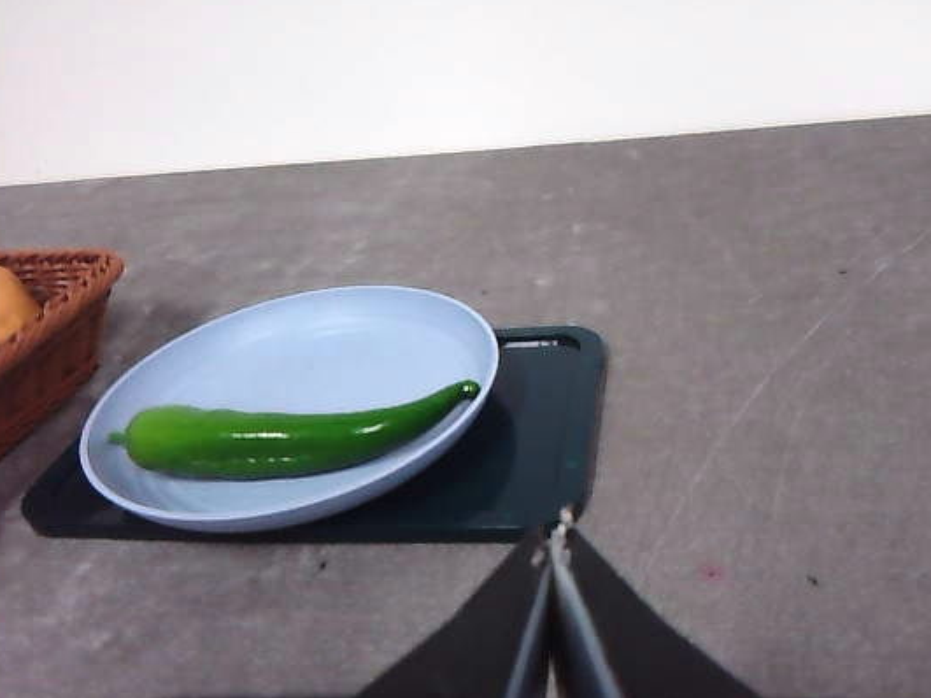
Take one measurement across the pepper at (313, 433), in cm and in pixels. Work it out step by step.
Physical span ≈ 13.6 cm
Edge pixels: (127, 449), (435, 424)
Span in pixels = √((435 - 127)² + (449 - 424)²) = 309 px
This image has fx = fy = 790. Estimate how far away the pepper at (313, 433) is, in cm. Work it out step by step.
Distance = focal length · physical span / span in pixels = 790 · 13.6 / 309 = 34.8 cm
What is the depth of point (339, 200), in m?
0.69
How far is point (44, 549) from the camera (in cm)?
35.6
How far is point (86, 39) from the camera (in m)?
0.73
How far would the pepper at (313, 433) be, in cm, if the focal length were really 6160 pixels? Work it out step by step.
Distance = focal length · physical span / span in pixels = 6160 · 13.6 / 309 = 271.1 cm
